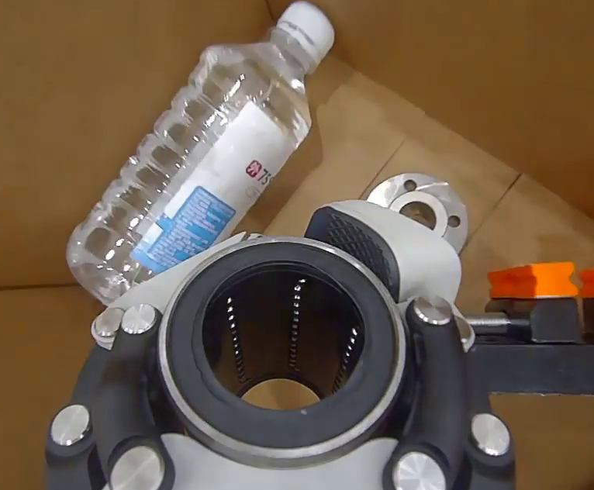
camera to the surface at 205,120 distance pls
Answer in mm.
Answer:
182 mm
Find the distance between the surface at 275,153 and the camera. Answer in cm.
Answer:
18.8 cm
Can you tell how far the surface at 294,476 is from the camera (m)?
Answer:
0.070 m
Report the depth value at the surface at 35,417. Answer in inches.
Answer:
6.1 in
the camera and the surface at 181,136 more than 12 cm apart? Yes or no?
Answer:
yes
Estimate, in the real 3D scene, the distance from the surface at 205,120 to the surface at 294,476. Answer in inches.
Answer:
6.2 in
